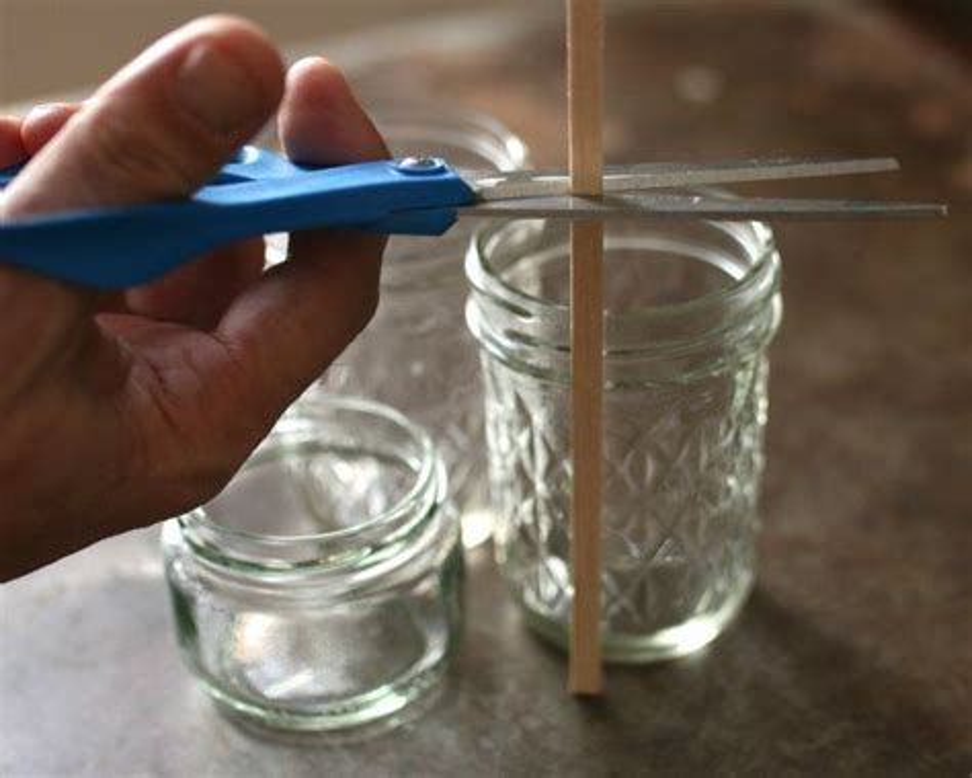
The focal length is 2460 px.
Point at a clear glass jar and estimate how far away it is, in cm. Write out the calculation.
Position in the image: (651, 419)
Endpoints: (622, 222), (642, 657)
Span in pixels = sqrt((642 - 622)^2 + (657 - 222)^2) = 435 px
Physical span ≈ 9.6 cm
Depth = focal length * physical span / span in pixels = 2460 * 9.6 / 435 = 54.3 cm
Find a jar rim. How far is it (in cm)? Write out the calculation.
Position in the image: (634, 313)
Endpoints: (470, 280), (774, 255)
Span in pixels = sqrt((774 - 470)^2 + (280 - 255)^2) = 305 px
Physical span ≈ 6.5 cm
Depth = focal length * physical span / span in pixels = 2460 * 6.5 / 305 = 52.4 cm
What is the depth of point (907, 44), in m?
0.755
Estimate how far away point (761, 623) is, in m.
0.552
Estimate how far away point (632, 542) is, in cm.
54.6
